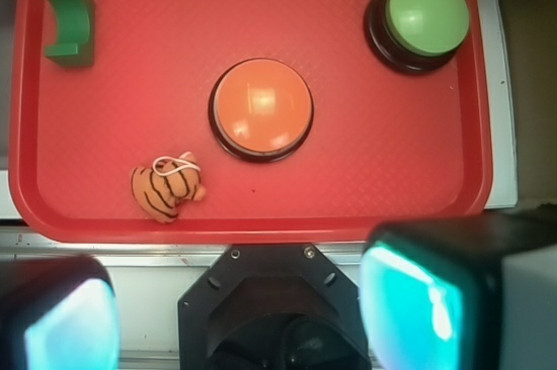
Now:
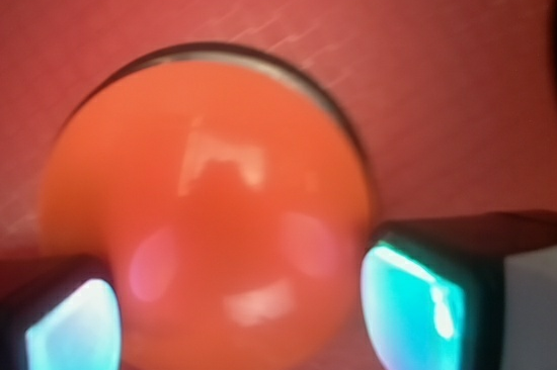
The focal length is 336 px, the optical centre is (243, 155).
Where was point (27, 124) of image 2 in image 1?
[189, 101]
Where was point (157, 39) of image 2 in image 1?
[229, 63]
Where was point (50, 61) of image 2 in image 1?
[193, 78]
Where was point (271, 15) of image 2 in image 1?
[265, 48]
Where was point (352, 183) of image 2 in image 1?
[300, 84]
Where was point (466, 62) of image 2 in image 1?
[333, 48]
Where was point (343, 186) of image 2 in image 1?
[298, 86]
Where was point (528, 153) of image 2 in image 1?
[365, 72]
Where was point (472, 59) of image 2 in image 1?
[335, 46]
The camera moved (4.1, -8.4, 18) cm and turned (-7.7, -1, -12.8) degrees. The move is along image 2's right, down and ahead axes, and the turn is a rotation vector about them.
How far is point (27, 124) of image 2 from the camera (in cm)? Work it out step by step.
Match in image 1: (189, 101)
Lens distortion: too large to triangulate
Depth ≈ 10.1 cm
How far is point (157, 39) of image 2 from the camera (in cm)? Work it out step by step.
Match in image 1: (229, 63)
Lens distortion: small
With the camera's turn undone = (229, 63) rotated by (7.7, 1, 12.8) degrees = (261, 12)
Shift in x = 261 − 157 = 104 px
Pixels from centre = 261 − 243 = 18 px
Depth = (focal length × move right − pixels from centre × move ahead) / shift = (336 × 4.1 − 18 × 18) / 104 = (1377.6 − 324) / 104 = 1053.6 / 104 = 10.1 cm
